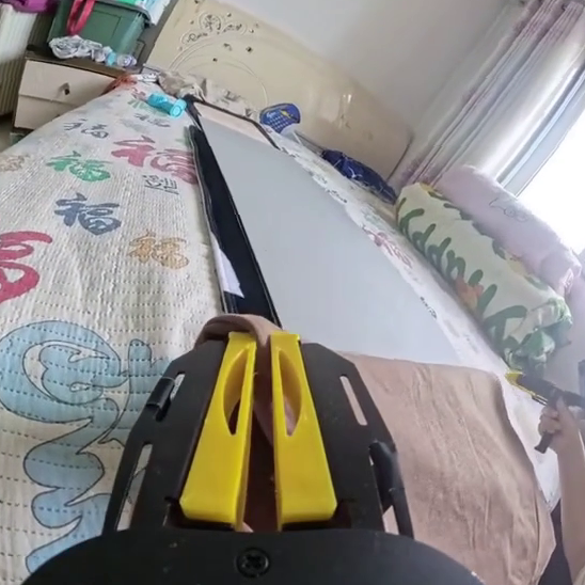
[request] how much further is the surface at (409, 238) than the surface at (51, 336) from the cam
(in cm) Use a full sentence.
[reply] The surface at (409, 238) is farther from the camera than the surface at (51, 336) by 144.3 cm.
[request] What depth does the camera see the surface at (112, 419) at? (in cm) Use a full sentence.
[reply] Looking through the camera, the surface at (112, 419) is about 19.0 cm away.
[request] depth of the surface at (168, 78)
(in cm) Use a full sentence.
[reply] The range from the camera to the surface at (168, 78) is 146.9 cm.
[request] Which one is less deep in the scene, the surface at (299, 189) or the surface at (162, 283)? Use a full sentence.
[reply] Of the surface at (162, 283) and the surface at (299, 189), the one nearer the lens is the surface at (162, 283).
